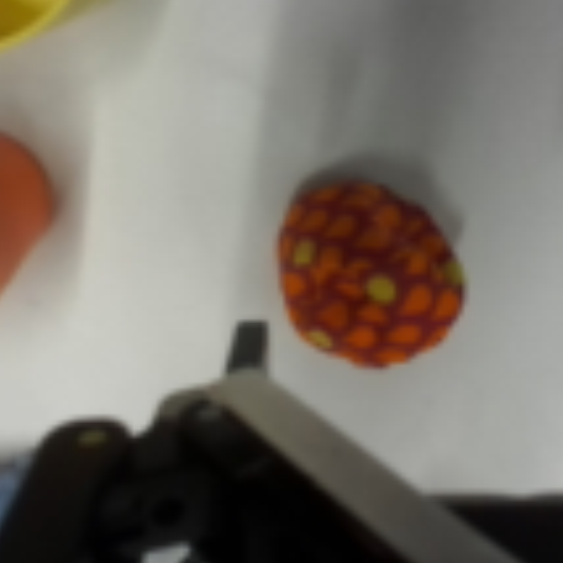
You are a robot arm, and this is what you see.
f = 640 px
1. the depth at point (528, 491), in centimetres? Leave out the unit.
30.3
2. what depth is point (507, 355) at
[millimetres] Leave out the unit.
279
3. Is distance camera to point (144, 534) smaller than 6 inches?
yes
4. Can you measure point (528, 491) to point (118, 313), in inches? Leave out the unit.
8.2
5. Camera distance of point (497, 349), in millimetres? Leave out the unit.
278
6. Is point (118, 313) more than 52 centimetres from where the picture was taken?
no
